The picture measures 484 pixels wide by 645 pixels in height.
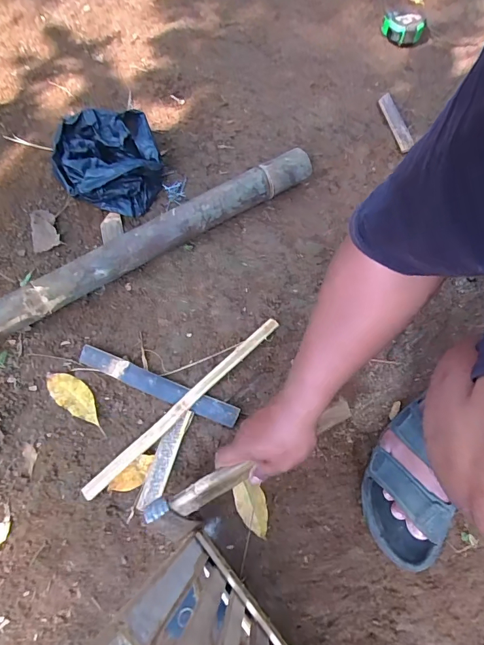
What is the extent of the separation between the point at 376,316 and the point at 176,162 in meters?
0.512

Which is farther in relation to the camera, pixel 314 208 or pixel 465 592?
pixel 314 208

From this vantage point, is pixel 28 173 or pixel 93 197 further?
pixel 28 173

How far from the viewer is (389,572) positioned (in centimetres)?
51.3

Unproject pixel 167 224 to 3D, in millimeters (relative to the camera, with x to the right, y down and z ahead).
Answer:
(-113, -149, 607)

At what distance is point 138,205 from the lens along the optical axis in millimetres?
668

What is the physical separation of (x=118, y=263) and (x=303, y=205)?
338 mm

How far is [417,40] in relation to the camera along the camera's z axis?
2.759 ft

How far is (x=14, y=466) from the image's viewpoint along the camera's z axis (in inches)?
21.19

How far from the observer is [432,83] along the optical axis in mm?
803

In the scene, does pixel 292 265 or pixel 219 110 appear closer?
pixel 292 265

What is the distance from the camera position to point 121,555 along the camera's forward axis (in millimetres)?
511

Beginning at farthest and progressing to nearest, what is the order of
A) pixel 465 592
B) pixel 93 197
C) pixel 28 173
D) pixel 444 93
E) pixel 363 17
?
pixel 363 17, pixel 444 93, pixel 28 173, pixel 93 197, pixel 465 592

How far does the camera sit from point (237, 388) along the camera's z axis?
58.8 cm

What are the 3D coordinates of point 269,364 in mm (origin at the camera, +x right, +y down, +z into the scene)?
(41, 63, 603)

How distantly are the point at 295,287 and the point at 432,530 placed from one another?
1.246ft

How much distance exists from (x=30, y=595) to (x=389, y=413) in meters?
0.529

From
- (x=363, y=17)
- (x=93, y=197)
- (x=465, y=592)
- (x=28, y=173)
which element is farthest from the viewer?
(x=363, y=17)

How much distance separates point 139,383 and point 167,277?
176 millimetres

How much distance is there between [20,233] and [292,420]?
0.542m

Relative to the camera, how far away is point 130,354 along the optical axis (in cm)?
59.8

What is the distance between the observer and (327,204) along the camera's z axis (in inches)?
27.94

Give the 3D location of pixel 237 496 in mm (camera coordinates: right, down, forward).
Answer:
(-6, 238, 544)
